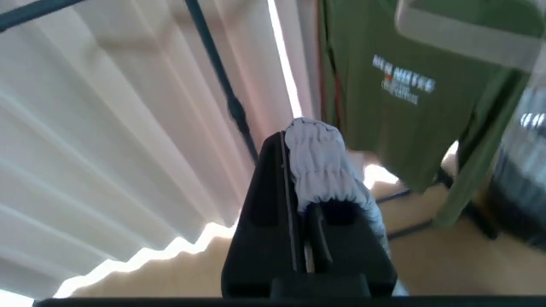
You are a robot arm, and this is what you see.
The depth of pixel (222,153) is forty-one inches.
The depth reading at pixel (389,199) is fifty inches.
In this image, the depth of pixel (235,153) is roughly forty inches.
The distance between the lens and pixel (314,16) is twenty-eight inches.
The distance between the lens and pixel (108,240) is forty-nine inches.
